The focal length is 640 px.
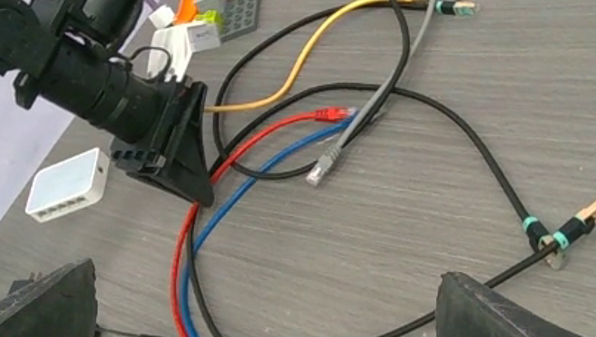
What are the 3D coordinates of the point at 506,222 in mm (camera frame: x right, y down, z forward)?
(160, 42, 498)

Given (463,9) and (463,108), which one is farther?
(463,9)

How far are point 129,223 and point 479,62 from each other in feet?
1.31

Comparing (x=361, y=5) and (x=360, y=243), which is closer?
(x=360, y=243)

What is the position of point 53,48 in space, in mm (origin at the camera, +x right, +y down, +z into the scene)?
(-188, -92, 490)

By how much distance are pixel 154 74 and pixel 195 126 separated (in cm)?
6.3

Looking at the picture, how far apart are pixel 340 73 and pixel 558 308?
34.4 cm

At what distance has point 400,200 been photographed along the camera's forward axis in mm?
555

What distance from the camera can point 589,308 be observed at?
1.417ft

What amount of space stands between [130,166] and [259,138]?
0.492 feet

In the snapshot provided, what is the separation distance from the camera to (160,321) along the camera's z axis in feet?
1.94

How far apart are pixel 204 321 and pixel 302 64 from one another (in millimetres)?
311

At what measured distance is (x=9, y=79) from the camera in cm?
88.4

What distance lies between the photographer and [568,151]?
0.51 metres

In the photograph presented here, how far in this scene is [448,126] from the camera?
580 mm

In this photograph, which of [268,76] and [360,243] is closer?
[360,243]

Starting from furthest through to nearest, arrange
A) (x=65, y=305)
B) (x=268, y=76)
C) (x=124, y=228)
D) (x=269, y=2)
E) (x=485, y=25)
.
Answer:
(x=269, y=2) > (x=268, y=76) > (x=124, y=228) > (x=485, y=25) > (x=65, y=305)

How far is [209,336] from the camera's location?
55.6 cm

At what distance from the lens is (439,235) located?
1.694 feet

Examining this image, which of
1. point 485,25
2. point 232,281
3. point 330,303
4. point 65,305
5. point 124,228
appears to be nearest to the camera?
point 65,305

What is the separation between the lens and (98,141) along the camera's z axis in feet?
2.71

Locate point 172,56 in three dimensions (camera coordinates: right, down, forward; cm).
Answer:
(-11.7, -10.3, 59.6)

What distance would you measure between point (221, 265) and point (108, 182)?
0.767 ft
